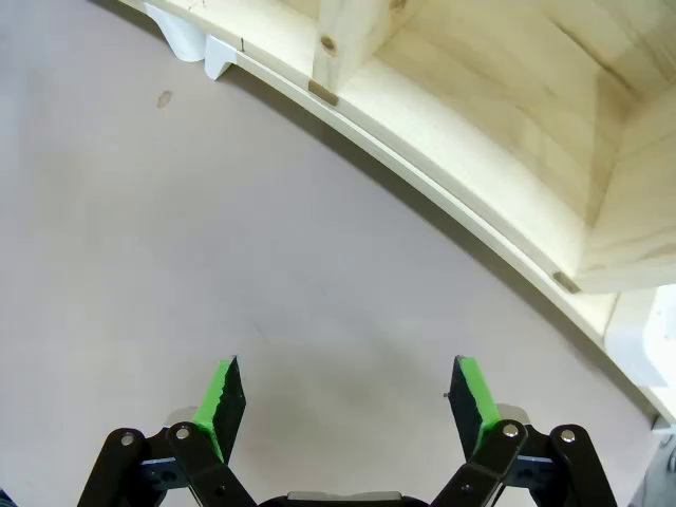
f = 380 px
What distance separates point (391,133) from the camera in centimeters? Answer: around 20.7 cm
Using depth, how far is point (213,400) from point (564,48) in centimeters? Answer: around 32.6 cm
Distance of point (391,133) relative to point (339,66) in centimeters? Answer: around 4.9 cm
